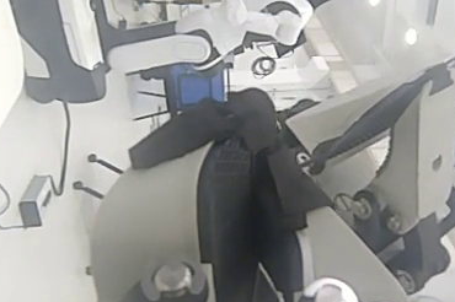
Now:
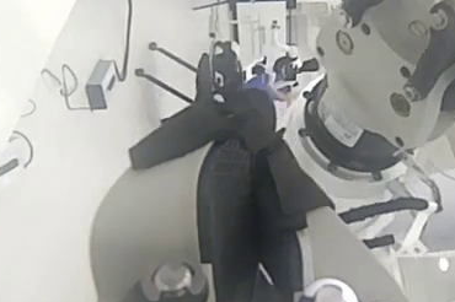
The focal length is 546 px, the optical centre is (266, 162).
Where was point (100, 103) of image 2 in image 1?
[34, 221]
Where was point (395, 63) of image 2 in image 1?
hidden
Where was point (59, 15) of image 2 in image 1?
out of view
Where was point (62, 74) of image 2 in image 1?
out of view
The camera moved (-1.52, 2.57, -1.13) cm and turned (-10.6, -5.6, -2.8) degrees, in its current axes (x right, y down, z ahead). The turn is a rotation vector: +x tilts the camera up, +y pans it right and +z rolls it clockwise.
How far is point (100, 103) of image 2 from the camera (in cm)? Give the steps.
In image 1: (34, 221)
Lens distortion: small
Corrected for the turn = (34, 221) rotated by (10.6, 5.6, 2.8) degrees = (95, 110)
Parallax in y = 110 - 103 = 7 px, too small to triangulate
Estimated depth ~ 249.7 cm
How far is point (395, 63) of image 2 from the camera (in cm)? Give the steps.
In image 1: hidden, so can't triangulate
Estimated depth ~ 22.8 cm
